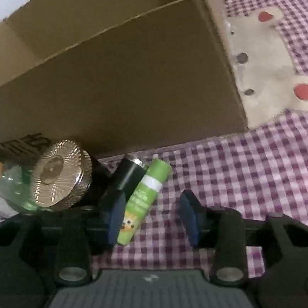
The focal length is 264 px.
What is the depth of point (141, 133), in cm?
20.6
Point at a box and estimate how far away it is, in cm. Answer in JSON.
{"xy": [112, 86], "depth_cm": 16.2}
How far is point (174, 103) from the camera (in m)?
0.171
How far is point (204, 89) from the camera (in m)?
0.155
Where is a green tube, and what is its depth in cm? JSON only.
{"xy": [144, 200], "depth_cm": 18.1}
